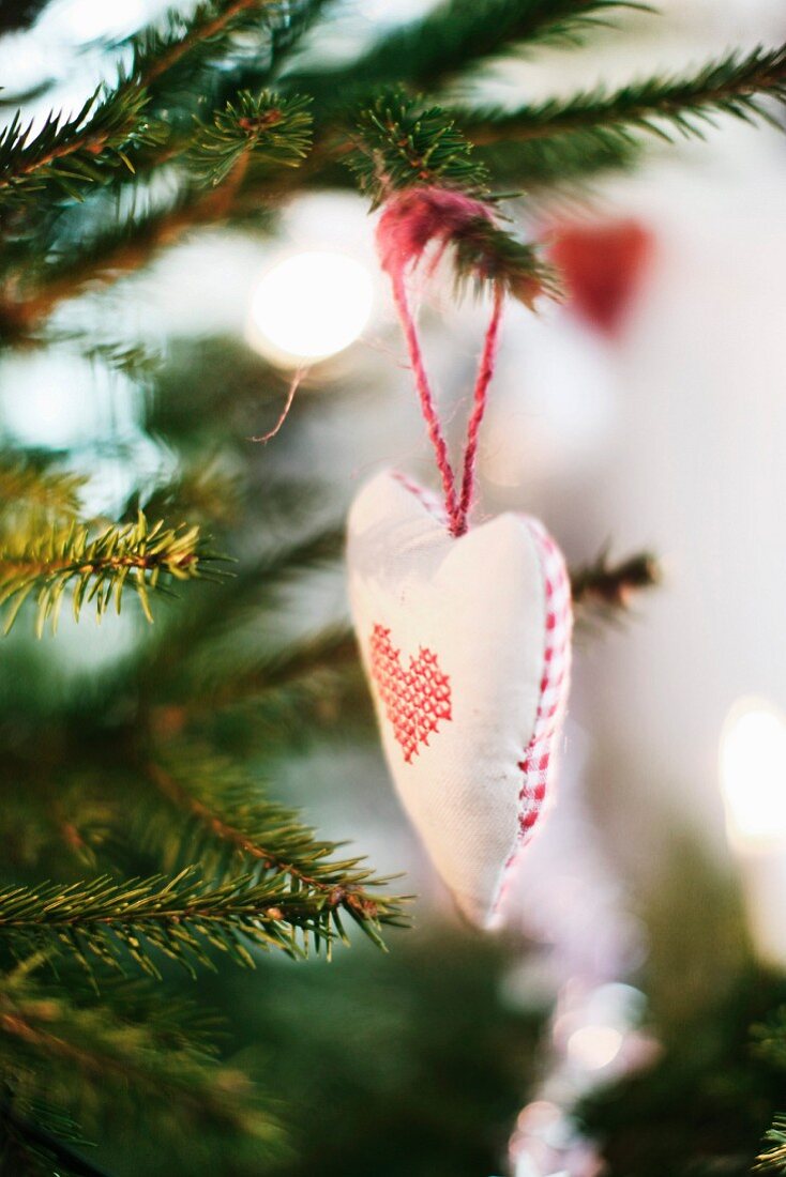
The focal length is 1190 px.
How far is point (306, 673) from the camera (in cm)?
32.1
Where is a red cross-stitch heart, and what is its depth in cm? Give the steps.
Pixel: (409, 691)
Edges: (380, 625), (428, 742)
Size in the image = √((428 - 380)² + (742 - 625)²) = 126 px
Real size ≈ 2.7 cm
Depth = focal length · real size / size in the image = 1190 · 2.7 / 126 = 25.5 cm
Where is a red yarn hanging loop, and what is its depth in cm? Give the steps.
Pixel: (403, 257)
Edges: (420, 188), (462, 534)
Size in the image = √((462 - 420)² + (534 - 188)²) = 349 px
Real size ≈ 6.9 cm
Depth = focal length · real size / size in the image = 1190 · 6.9 / 349 = 23.5 cm
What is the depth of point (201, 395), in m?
0.336
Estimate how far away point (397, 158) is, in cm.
20.5
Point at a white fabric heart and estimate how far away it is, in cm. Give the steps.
Pixel: (460, 673)
Edges: (419, 486), (496, 920)
Size in the image = √((496 - 419)² + (920 - 486)²) = 441 px
Real size ≈ 9.0 cm
Depth = focal length · real size / size in the image = 1190 · 9.0 / 441 = 24.3 cm
